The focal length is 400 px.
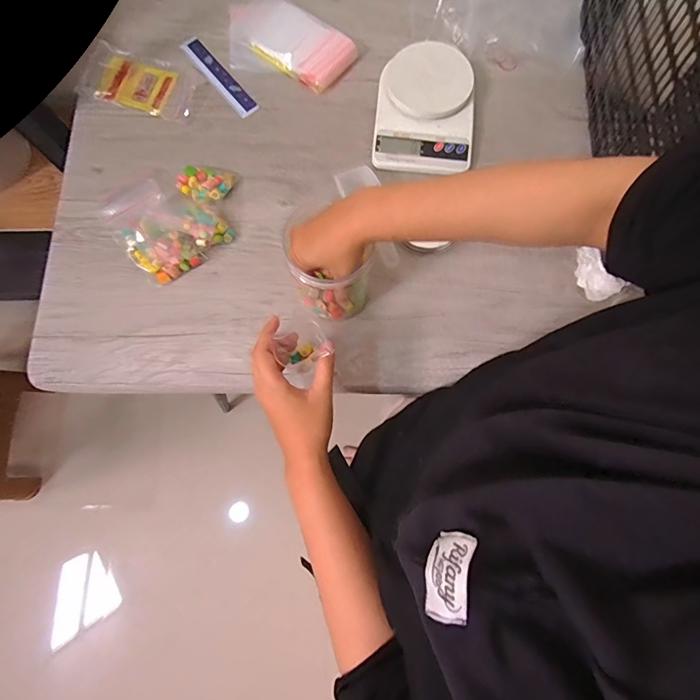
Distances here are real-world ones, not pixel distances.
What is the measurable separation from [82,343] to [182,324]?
0.125 metres

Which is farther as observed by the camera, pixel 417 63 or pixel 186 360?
pixel 417 63

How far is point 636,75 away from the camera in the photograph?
0.413 m

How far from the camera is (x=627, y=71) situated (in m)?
0.431

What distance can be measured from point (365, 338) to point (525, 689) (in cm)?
36.4

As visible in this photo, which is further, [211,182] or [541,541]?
[211,182]

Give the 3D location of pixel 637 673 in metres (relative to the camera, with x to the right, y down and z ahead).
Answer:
(0.087, 0.098, 0.120)

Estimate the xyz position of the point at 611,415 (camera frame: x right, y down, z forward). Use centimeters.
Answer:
(12.0, 3.0, 18.3)

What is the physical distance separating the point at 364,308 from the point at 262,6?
19.20 inches

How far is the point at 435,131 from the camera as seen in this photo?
1.731 feet

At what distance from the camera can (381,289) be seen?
0.499 m

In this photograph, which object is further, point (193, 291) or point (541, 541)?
point (193, 291)

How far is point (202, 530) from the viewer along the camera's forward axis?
7.430 ft

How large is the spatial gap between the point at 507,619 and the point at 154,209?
0.533m

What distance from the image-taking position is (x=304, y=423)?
0.354 m

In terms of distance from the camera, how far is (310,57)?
0.547m

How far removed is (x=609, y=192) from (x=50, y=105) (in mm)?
696

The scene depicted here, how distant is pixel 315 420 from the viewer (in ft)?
1.167

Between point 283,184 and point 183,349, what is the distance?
0.253 m

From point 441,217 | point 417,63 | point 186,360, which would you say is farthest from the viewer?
point 417,63

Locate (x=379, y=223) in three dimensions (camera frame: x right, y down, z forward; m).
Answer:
(0.025, -0.105, 0.330)

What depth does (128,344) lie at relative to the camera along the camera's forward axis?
48.0 cm

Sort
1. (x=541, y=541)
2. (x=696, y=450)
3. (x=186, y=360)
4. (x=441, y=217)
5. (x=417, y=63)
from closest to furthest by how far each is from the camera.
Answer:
1. (x=696, y=450)
2. (x=541, y=541)
3. (x=441, y=217)
4. (x=186, y=360)
5. (x=417, y=63)
